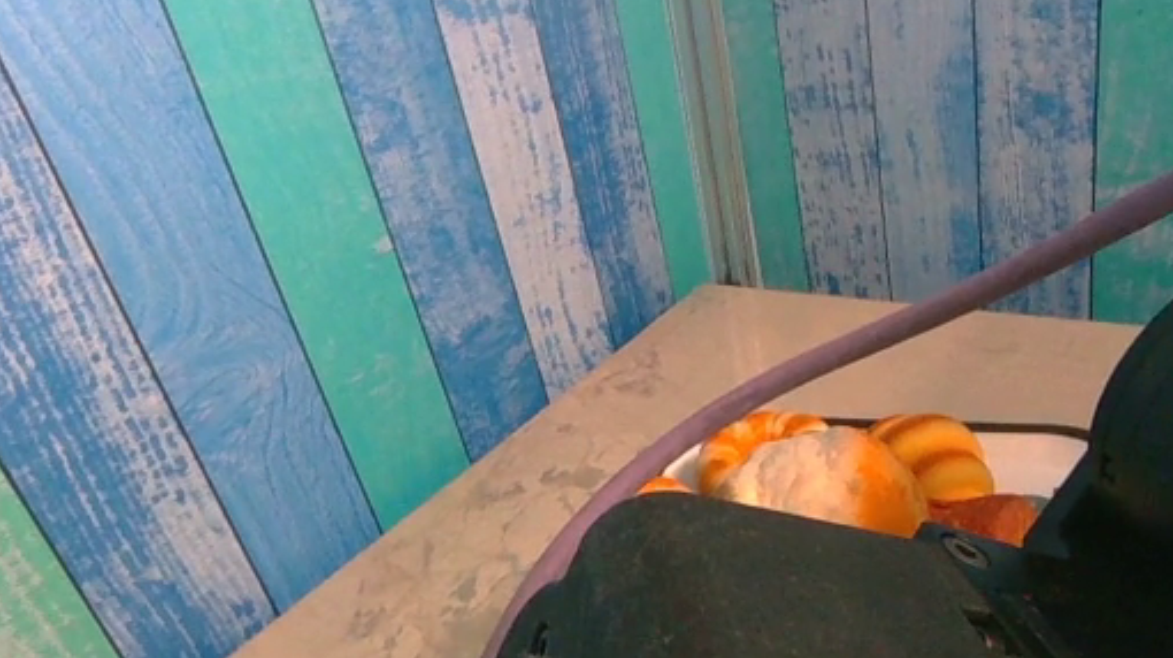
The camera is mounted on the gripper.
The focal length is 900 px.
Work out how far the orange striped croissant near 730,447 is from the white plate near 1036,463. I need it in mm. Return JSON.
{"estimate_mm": 176}
